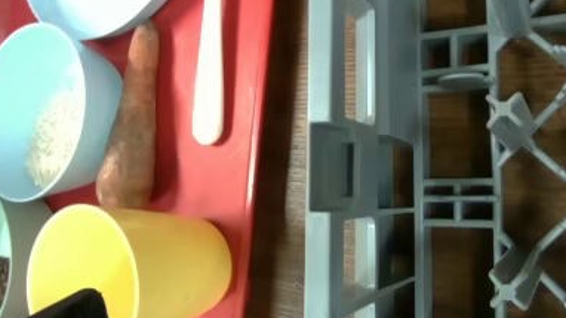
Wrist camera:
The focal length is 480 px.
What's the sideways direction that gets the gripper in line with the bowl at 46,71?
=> Left.
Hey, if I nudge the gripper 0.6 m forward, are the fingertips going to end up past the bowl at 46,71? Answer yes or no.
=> Yes.
